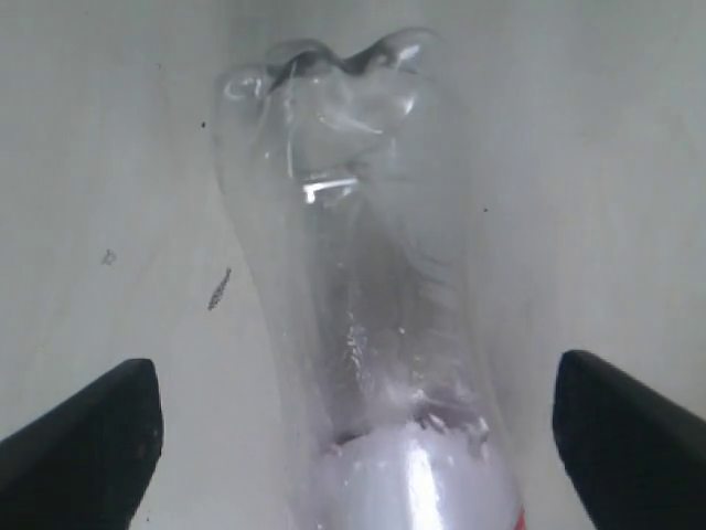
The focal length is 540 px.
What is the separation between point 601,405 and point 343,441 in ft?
0.320

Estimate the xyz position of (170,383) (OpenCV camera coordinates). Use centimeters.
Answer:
(-5.6, 4.3, 16.9)

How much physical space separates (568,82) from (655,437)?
0.424 ft

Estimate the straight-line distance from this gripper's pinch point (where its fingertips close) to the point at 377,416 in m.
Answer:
0.063

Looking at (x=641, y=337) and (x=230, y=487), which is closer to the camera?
(x=230, y=487)

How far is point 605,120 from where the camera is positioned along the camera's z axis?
18.5cm

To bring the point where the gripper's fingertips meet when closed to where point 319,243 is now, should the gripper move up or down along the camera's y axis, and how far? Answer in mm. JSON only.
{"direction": "up", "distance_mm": 34}

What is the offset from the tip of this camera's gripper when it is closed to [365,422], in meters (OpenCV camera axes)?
(0.003, 0.024, 0.057)

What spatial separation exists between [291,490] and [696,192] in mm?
175

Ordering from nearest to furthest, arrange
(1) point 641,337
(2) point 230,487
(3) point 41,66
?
(3) point 41,66 → (2) point 230,487 → (1) point 641,337

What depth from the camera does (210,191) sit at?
0.164 metres

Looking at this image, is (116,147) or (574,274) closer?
(116,147)

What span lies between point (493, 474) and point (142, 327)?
129 millimetres

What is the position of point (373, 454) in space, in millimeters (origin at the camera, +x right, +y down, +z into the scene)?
(7, 68, 176)

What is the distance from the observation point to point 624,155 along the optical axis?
188 mm

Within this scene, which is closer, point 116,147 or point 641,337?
point 116,147

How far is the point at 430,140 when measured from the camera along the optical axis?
17.5 centimetres

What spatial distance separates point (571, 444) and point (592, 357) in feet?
0.060

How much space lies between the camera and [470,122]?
0.578ft

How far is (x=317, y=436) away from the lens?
0.179 metres

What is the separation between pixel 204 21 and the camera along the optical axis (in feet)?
0.515

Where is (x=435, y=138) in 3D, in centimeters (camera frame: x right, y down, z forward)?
(2.7, -3.4, 17.5)

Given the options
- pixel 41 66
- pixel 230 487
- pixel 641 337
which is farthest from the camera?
pixel 641 337

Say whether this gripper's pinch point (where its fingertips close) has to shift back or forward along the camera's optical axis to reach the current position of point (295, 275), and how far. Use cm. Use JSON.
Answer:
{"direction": "forward", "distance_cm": 5.2}

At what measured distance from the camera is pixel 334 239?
0.566 feet

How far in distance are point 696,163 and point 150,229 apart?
18.6 centimetres

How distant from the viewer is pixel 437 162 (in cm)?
17.6
